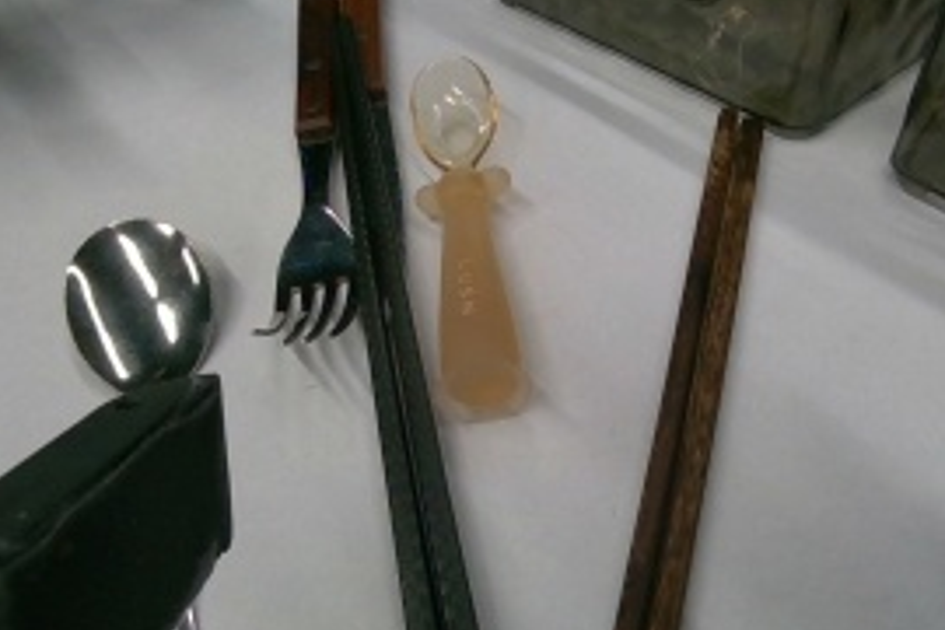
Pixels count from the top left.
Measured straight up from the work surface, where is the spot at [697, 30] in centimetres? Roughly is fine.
2
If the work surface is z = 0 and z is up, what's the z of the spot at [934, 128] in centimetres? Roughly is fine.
2
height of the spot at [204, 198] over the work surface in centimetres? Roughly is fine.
0
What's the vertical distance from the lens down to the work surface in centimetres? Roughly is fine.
14
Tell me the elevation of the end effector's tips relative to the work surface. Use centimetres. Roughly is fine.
5
